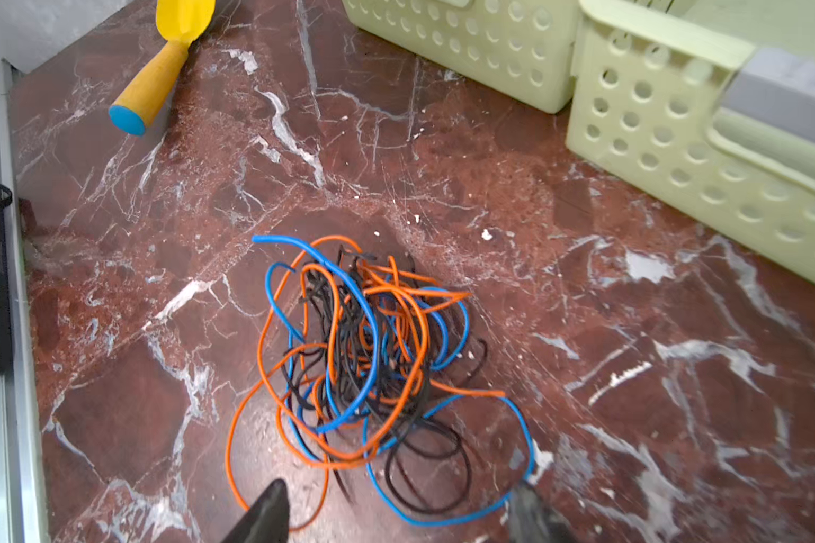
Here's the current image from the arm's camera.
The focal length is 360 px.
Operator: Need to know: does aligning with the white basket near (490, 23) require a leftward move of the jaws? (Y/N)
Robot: N
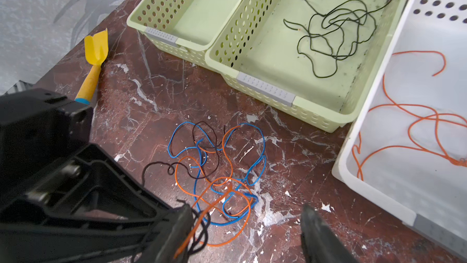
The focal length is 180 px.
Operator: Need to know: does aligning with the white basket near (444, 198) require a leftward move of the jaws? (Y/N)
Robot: N
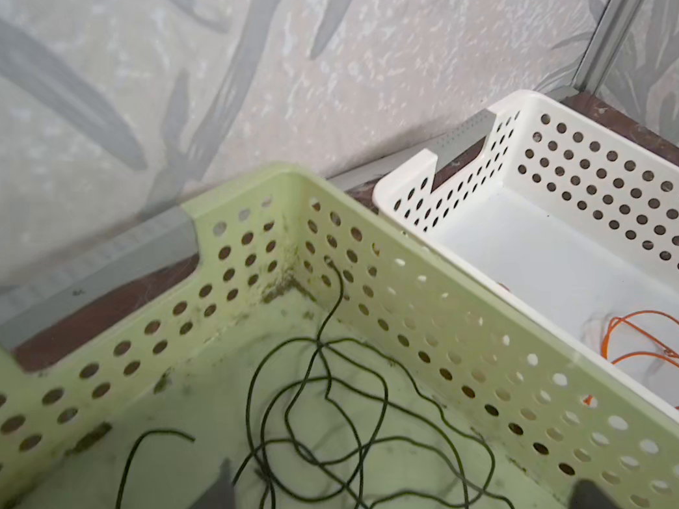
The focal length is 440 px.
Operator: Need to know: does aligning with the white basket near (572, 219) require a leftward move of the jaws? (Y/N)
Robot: N
